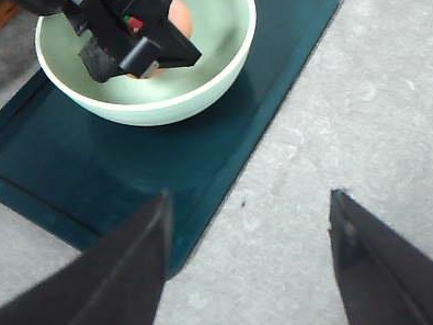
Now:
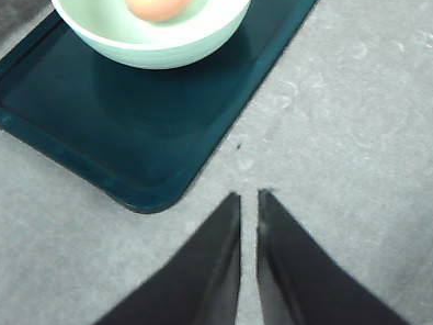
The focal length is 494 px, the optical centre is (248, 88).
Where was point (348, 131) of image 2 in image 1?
[359, 181]
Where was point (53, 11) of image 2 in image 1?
[41, 69]
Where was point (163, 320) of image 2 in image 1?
on the gripper
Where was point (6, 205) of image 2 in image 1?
out of view
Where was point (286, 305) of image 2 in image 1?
on the gripper
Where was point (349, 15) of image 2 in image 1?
[354, 53]
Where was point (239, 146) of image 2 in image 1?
[244, 204]
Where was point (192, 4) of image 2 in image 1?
hidden
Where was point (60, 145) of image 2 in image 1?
[53, 213]
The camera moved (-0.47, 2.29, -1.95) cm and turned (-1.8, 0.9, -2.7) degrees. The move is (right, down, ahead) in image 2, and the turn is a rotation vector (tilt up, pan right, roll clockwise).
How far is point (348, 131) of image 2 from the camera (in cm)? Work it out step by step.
Match in image 1: (359, 181)
Lens distortion: small
With the camera's turn undone = (359, 181) rotated by (1.8, -0.9, 2.7) degrees = (346, 170)
Disparity in y = 170 - 131 = 39 px
Pixels from centre = 170 - 88 = 82 px
Depth = (focal length * move down - pixels from centre * move ahead) / disparity = (494 * 2.29 - 82 * (-1.95)) / 39 = (1131.26 - (-159.9)) / 39 = 1291.16 / 39 = 33.1 cm
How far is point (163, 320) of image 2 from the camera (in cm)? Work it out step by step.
Match in image 1: it moves with the camera, so can't triangulate
Depth ~ 7.1 cm
